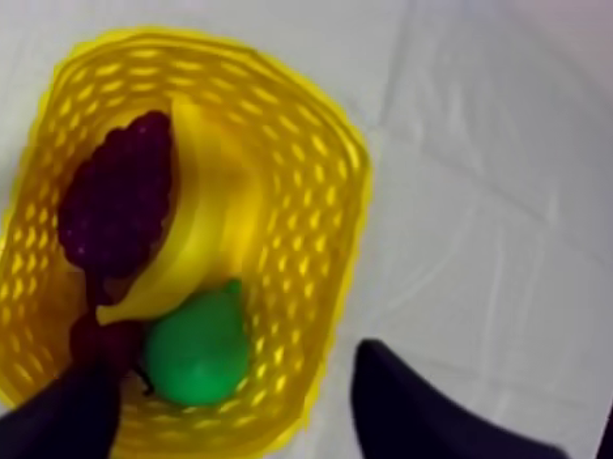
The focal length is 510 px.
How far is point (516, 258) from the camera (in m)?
0.445
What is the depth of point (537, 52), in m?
0.457
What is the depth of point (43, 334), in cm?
26.7
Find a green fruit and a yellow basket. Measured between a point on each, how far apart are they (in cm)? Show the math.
Green fruit: at (198, 340), depth ≈ 28.8 cm
Yellow basket: at (143, 66), depth ≈ 26.5 cm
Difference across the image ≈ 15.7 cm
Depth difference = 28.8 - 26.5 = 2.3 cm
Distance = √(difference across the image² + depth difference²) = √(15.7² + 2.3²) = 15.9 cm
